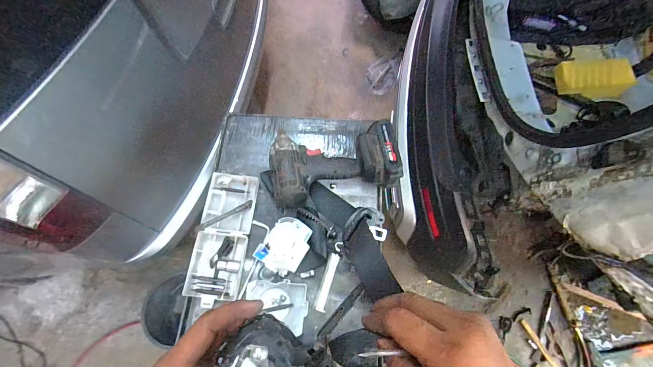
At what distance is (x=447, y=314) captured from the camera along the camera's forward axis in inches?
9.55

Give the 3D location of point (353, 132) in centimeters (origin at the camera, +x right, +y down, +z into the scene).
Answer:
(5.6, -10.5, 62.8)

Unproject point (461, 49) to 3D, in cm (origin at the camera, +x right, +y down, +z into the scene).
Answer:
(48.6, -48.4, 110.2)

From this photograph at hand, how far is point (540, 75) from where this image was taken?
1151 millimetres

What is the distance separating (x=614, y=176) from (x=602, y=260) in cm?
23.2

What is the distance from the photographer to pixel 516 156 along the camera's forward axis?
2.719 ft

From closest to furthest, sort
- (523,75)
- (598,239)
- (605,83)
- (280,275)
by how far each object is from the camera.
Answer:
(280,275) → (598,239) → (523,75) → (605,83)

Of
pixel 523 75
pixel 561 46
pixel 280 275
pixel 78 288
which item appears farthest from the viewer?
pixel 78 288

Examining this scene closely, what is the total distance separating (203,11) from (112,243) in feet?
3.426

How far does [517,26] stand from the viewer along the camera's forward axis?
3.876 feet

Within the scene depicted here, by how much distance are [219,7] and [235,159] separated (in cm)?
73.6

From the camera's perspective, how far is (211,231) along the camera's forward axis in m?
0.534

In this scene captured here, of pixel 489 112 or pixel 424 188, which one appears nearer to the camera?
pixel 489 112

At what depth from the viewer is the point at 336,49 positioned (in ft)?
6.432

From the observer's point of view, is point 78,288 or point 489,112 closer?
point 489,112

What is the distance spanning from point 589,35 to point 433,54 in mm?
598

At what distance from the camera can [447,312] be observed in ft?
0.803

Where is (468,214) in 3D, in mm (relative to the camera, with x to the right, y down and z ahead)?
(442, 98, 953)

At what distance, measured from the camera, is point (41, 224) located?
0.643 metres

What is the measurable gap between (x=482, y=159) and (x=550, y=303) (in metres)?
0.795

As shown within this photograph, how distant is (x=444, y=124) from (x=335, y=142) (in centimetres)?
58.7

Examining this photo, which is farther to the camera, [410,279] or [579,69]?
[410,279]

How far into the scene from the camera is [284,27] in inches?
79.85
